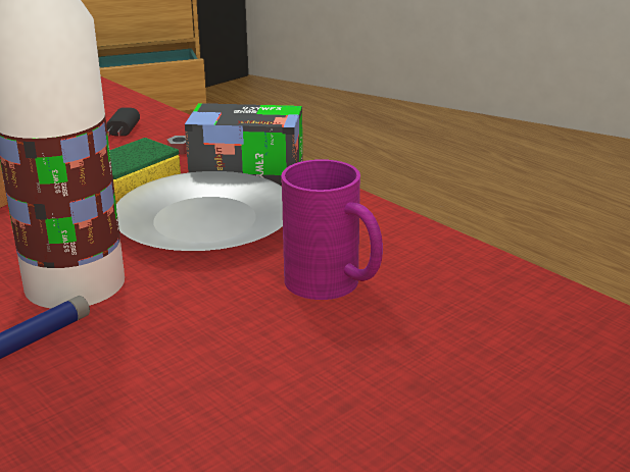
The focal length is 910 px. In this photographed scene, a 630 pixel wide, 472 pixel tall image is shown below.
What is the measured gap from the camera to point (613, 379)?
0.676 metres

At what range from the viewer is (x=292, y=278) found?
78.0cm

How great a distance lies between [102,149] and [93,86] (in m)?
0.054

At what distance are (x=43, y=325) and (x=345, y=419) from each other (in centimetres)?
25.7

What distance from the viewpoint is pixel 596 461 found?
23.54 inches

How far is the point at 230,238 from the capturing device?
86.8 centimetres

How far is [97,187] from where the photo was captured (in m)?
0.736

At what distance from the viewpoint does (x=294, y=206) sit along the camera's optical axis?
745mm

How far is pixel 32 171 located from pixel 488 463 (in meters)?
0.405

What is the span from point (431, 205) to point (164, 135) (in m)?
1.736

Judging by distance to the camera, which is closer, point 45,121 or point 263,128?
point 45,121

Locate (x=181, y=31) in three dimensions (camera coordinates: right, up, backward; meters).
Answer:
(-0.346, 0.531, -2.344)

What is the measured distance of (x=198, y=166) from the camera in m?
0.984

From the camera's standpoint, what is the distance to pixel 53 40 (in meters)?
0.665

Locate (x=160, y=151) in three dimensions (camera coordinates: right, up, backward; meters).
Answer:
(-0.167, 0.092, -0.982)

